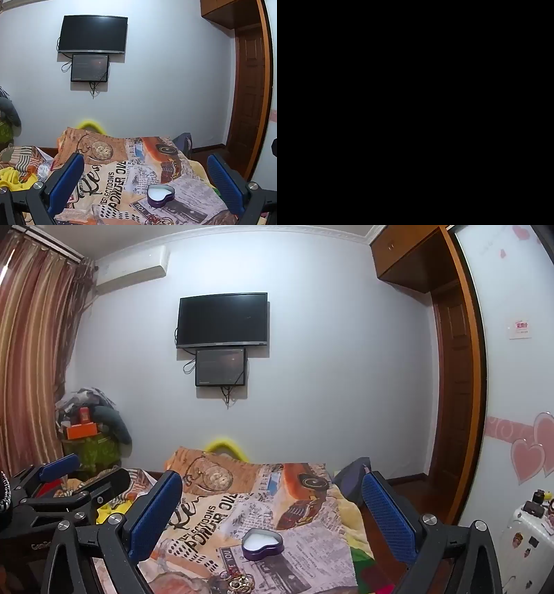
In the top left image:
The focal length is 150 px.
camera range to the surface at x=145, y=140 (m):
1.04
the bedspread near x=106, y=174 camera distance (m):
0.56
farther target (the heart tin near x=161, y=195, the surface at x=138, y=99):
surface at x=138, y=99
larger camera distance the surface at x=130, y=193 or the surface at x=83, y=114:
surface at x=83, y=114
depth of the surface at x=77, y=99 (m):
1.51
the surface at x=175, y=56 camera distance (m):
1.69
